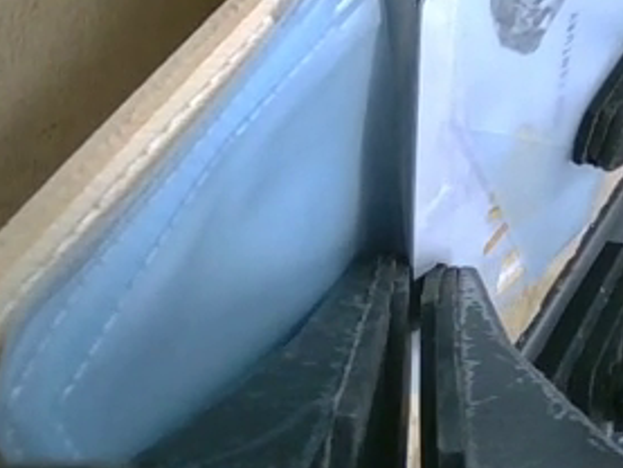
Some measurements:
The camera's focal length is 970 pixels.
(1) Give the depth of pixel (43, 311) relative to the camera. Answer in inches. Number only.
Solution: 4.0
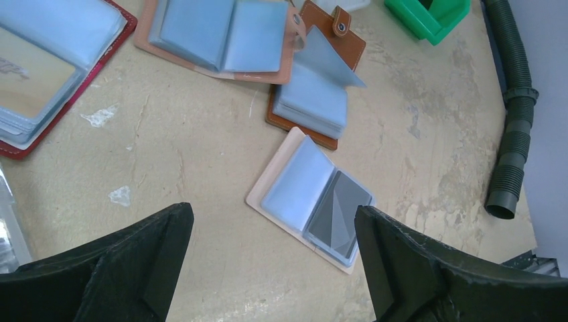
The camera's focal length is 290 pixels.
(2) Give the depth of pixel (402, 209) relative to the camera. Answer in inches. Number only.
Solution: 16.5
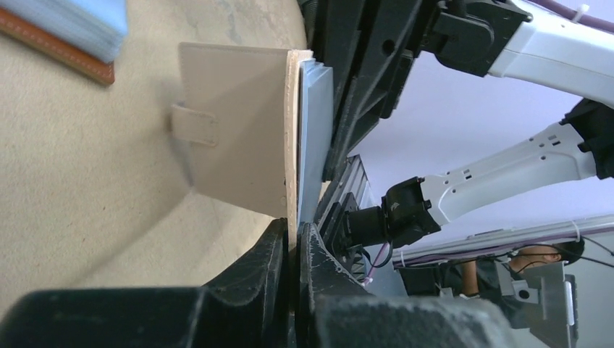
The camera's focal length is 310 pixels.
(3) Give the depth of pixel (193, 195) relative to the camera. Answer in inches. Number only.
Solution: 9.4
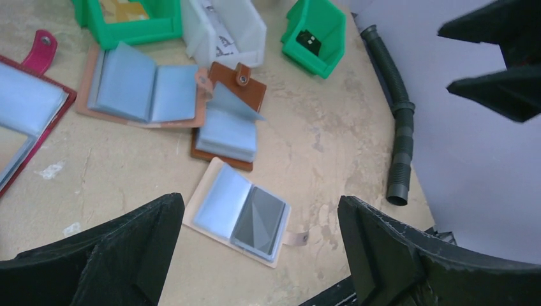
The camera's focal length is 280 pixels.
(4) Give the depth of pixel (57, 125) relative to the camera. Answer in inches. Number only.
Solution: 12.3
